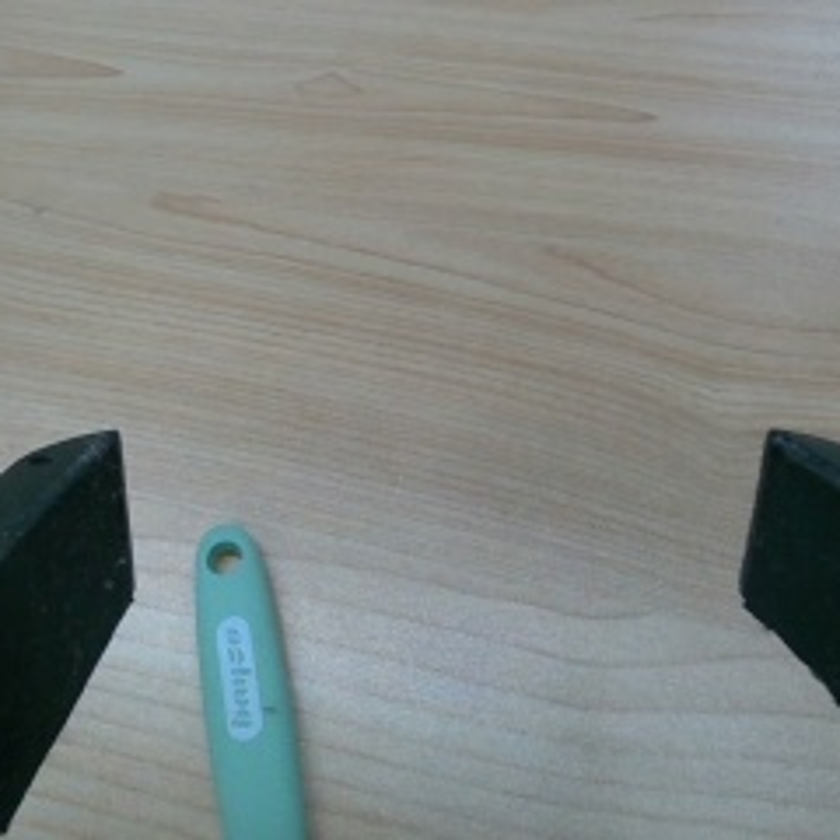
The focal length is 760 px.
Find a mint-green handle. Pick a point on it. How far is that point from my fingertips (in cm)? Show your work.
Where the fingertips would meet: at (433, 463), depth ≈ 11.2 cm
Mint-green handle: at (243, 659), depth ≈ 15.4 cm
Ahead = object depth - fingertip depth = 15.4 - 11.2 = 4.2 cm
Right of the fingertips ≈ -3.5 cm
Down from the fingertips ≈ 4.2 cm
Straight-line distance = √(ahead² + right² + down²) = √(4.2² + (-3.5)² + 4.2²) = 6.9 cm
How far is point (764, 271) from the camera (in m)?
0.20
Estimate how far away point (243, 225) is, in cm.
22.0
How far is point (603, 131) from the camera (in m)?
0.23
